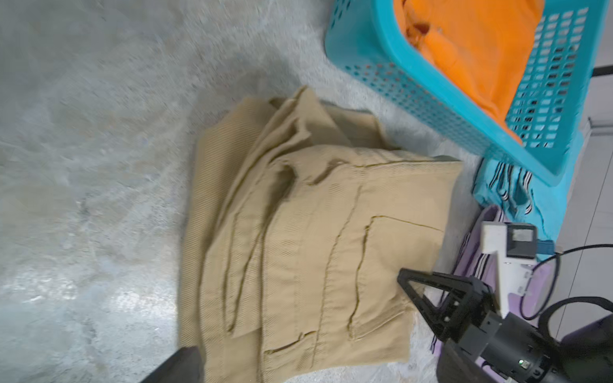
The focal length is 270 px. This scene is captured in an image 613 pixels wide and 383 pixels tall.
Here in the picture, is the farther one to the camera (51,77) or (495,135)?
(495,135)

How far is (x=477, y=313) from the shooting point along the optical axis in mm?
262

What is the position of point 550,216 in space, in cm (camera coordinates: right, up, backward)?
(46.8, -4.4, -47.1)

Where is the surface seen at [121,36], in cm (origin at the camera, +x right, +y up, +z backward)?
(-11.0, 8.7, -17.0)

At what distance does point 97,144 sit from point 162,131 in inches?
1.40

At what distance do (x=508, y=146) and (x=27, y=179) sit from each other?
348 millimetres

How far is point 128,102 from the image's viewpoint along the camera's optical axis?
176 mm

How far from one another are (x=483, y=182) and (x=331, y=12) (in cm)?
31.9

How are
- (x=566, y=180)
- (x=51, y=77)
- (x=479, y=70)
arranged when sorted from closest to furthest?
(x=51, y=77) → (x=479, y=70) → (x=566, y=180)

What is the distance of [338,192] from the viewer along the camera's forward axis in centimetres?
23.2

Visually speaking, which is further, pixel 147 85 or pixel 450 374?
pixel 147 85

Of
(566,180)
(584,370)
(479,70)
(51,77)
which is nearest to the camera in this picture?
(51,77)

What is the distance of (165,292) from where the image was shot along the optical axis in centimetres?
19.9

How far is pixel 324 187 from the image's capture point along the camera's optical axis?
0.221 meters

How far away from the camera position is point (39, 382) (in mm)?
170

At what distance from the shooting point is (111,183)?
177 millimetres

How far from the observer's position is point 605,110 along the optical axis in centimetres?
62.2

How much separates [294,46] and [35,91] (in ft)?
0.539

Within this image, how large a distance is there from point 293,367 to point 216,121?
22.1 cm

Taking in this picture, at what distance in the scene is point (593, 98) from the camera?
609 mm

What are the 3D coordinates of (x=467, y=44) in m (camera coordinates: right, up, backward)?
(0.192, 0.163, -0.305)

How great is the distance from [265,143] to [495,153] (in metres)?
0.306

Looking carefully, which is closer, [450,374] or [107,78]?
[450,374]
